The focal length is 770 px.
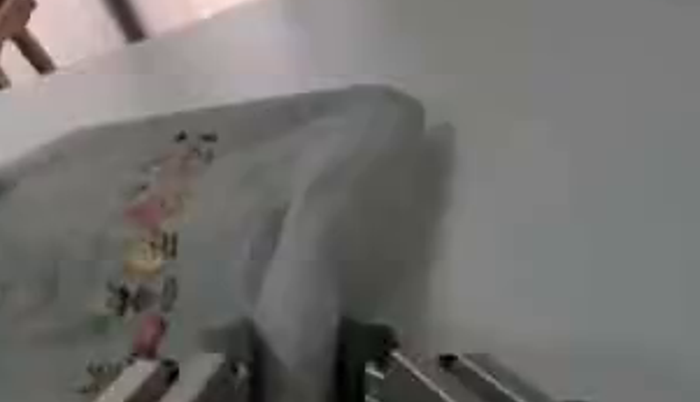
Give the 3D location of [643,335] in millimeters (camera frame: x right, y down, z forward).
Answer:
(74, 34, 203)

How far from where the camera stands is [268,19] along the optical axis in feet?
1.77

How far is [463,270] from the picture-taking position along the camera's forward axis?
0.25 m

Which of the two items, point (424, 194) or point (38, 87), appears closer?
point (424, 194)

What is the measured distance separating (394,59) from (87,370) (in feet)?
0.76

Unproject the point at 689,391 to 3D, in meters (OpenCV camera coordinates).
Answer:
(0.078, 0.044, 0.185)

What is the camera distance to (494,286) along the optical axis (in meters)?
0.24

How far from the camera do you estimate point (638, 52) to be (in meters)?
0.32

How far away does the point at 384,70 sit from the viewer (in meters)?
0.39

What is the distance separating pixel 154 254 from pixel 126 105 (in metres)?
0.26

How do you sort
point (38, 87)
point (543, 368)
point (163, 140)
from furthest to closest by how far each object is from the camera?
point (38, 87)
point (163, 140)
point (543, 368)

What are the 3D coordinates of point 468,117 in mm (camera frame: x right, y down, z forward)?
(48, -35, 323)

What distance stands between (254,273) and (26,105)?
44.0cm

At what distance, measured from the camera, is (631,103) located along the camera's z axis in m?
0.29

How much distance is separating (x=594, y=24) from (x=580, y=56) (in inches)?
1.14

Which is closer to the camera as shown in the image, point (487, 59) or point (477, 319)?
point (477, 319)

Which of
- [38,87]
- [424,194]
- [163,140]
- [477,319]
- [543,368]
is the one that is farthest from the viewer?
[38,87]

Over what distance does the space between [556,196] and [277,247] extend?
0.308 ft

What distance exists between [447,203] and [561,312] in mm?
72

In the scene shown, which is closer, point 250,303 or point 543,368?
point 543,368

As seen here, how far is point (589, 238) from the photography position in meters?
0.24

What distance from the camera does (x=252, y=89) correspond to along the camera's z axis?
44.4 centimetres

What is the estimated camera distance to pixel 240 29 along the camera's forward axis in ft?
1.80
